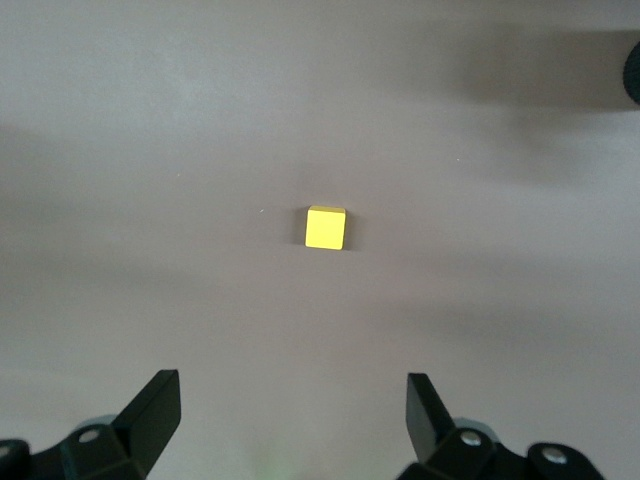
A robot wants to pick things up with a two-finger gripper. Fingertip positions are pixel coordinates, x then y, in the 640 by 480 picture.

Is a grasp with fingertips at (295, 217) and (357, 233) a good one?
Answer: Yes

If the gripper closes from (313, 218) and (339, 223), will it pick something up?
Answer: No

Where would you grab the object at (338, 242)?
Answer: [[302, 223], [351, 227]]

